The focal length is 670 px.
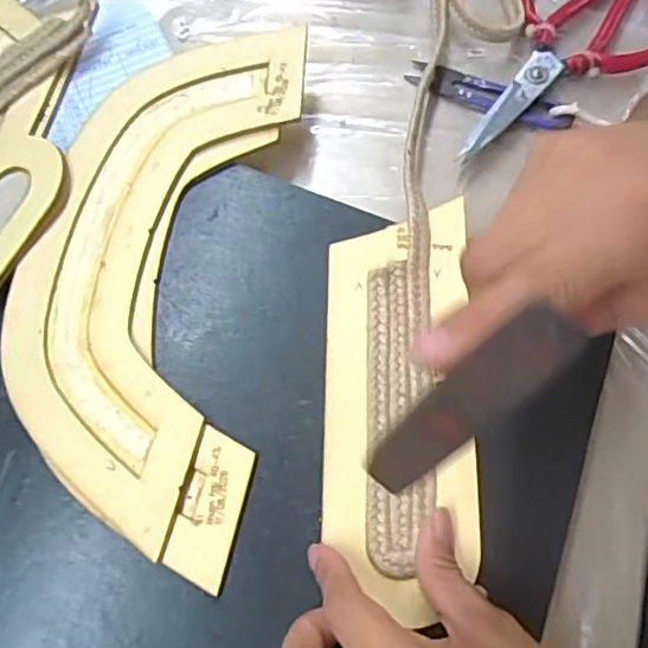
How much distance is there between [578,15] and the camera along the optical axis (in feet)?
1.36

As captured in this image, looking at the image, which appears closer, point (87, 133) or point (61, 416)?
point (61, 416)

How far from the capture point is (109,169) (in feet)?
1.15

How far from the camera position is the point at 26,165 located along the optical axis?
14.03 inches

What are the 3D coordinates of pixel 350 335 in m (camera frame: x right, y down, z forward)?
(0.013, 0.006, 0.328)

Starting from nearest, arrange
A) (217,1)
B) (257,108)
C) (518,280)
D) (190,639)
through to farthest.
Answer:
(518,280)
(190,639)
(257,108)
(217,1)

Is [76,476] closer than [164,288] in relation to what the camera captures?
Yes

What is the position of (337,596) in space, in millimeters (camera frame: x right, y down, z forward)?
(5, 102, 251)

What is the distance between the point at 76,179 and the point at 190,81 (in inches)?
3.28

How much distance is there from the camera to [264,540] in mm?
296

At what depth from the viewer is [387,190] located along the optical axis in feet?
1.25

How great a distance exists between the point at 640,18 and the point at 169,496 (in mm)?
399

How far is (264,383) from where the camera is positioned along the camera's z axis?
323 mm

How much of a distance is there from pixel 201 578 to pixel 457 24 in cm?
34.3

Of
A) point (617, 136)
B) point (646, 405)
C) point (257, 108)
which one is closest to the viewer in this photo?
point (617, 136)

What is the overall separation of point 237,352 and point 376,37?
0.739ft

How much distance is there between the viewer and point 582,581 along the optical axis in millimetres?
315

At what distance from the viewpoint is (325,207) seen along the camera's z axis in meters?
0.35

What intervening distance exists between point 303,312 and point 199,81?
0.14 m

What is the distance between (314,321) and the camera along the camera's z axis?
0.33 meters

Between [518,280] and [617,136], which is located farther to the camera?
[617,136]

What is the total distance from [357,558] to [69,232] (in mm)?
211

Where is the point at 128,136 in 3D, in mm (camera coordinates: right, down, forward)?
(-105, -100, 359)
